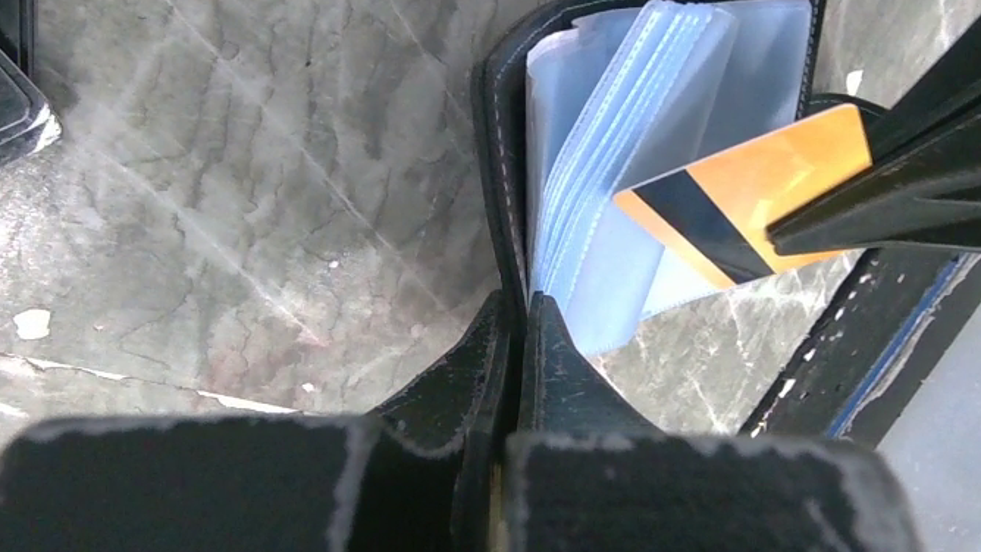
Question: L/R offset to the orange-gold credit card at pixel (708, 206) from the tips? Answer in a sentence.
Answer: The left/right displacement of the orange-gold credit card at pixel (708, 206) relative to the tool tip is 43 mm right.

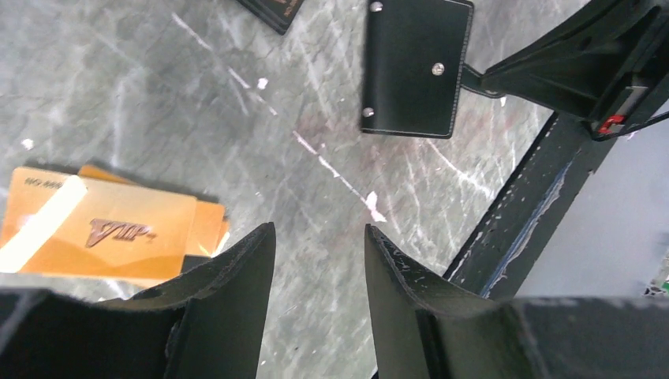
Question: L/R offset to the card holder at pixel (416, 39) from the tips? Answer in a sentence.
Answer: The left/right displacement of the card holder at pixel (416, 39) relative to the tool tip is 66 mm right.

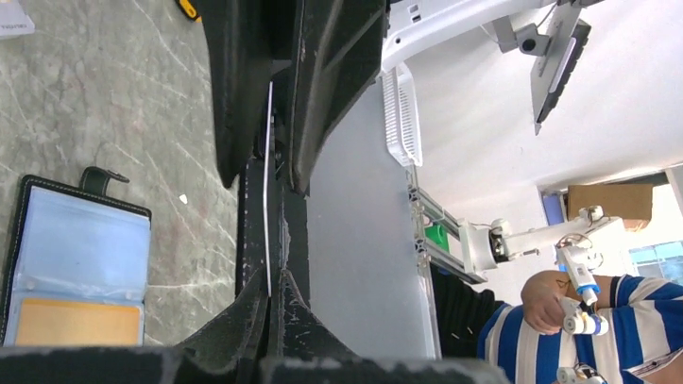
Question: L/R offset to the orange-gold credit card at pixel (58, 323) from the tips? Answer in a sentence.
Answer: The left/right displacement of the orange-gold credit card at pixel (58, 323) relative to the tool tip is 155 mm left.

